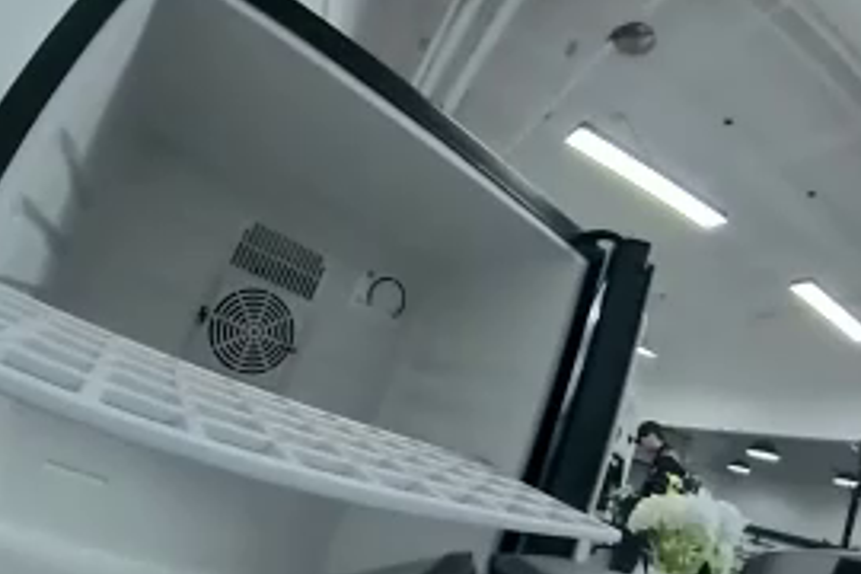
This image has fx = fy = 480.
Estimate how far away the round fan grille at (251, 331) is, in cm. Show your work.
Physical size ≈ 6.7 cm
Edge pixels: (208, 331), (294, 331)
Apparent size = 294 - 208 = 86 px
Distance from the camera = focal length * physical size / apparent size = 480 * 6.7 / 86 = 37.4 cm
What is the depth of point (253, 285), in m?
0.358
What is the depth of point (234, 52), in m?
0.215
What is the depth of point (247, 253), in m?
0.354
